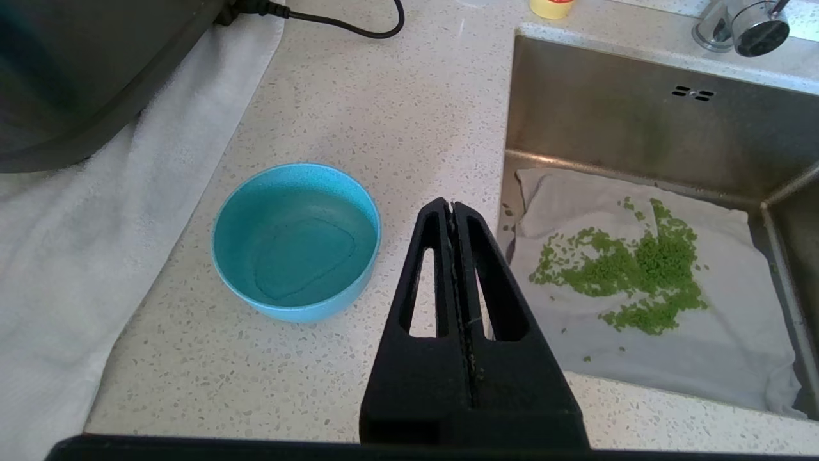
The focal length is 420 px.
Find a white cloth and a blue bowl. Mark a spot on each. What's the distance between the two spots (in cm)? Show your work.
White cloth: at (720, 359), depth: about 54.2 cm
Blue bowl: at (297, 228), depth: about 32.0 cm
Gap in the image plane: about 52.8 cm
Depth gap = 54.2 - 32.0 = 22.2 cm
Total distance = sqrt(gap in the image plane^2 + depth gap^2) = sqrt(52.8^2 + 22.2^2) = 57.3 cm
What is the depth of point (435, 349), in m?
0.081
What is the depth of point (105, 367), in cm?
28.6
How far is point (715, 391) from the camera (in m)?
0.521
